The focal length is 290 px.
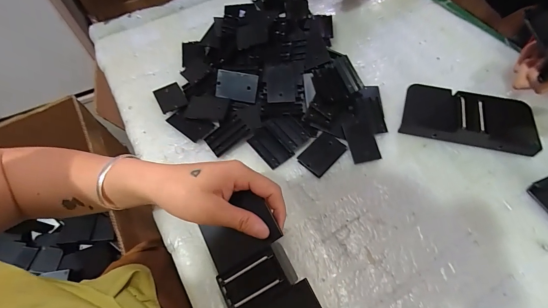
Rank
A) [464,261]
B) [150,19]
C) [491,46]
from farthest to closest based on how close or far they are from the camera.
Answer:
1. [150,19]
2. [491,46]
3. [464,261]

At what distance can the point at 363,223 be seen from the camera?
1.036 ft

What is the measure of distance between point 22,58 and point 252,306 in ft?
4.902

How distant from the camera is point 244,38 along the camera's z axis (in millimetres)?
424

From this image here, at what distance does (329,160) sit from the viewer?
1.151 feet

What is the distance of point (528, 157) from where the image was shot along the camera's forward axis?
34.2cm

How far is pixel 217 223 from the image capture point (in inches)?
10.23

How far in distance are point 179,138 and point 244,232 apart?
0.174 m

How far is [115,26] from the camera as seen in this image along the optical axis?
0.509 meters

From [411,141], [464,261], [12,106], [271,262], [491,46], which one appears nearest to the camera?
[271,262]

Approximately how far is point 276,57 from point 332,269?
0.279 m

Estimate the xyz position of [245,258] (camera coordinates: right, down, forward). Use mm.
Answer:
(-26, 95, 262)

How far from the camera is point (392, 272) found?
289 mm

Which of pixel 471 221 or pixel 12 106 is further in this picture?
pixel 12 106

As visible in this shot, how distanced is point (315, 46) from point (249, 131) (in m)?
0.160

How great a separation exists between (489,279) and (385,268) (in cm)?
10.4

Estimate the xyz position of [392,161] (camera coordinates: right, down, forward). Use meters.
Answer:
(0.148, 0.009, 0.352)

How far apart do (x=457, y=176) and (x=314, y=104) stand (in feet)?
0.635

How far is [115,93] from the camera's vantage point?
0.438 metres

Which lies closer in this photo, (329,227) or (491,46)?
(329,227)

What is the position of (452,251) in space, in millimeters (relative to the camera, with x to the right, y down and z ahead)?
(190, 104, 296)

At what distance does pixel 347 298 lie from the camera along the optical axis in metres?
0.280

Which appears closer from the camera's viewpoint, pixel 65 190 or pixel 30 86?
pixel 65 190
